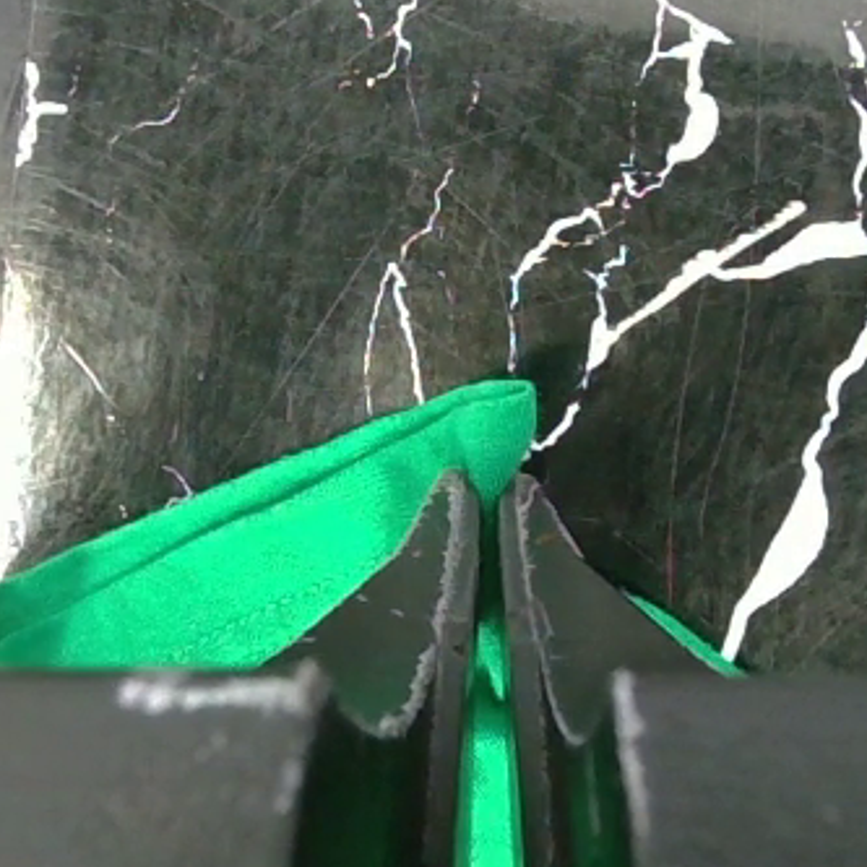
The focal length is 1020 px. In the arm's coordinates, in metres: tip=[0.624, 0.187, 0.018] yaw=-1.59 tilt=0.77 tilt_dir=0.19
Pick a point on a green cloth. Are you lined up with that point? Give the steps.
Green cloth: pixel (214, 581)
Where the gripper would land if lowered straight down: (487, 497)
Gap right in the picture ≈ -0.044 m
Gap up in the picture ≈ -0.016 m
Picture right, in the arm's axes = (cos(yaw), sin(yaw)) = (cos(-1.59), sin(-1.59)) = (-0.019, -1.000)
Picture up, in the arm's axes = (-sin(yaw), cos(yaw)) = (1.000, -0.019)
Move = gap right * picture right + gap up * picture up = -0.044 * (-0.019, -1.000) + (-0.016) * (1.000, -0.019) = (-0.015, 0.044) m
Goal = tip + move = (0.624, 0.187) + (-0.015, 0.044) = (0.609, 0.231) m
Length of the move = sqrt((-0.015)^2 + 0.044^2) = 0.046 m
Lined up (within 0.02 m)? 0.046 >= 0.02, so no
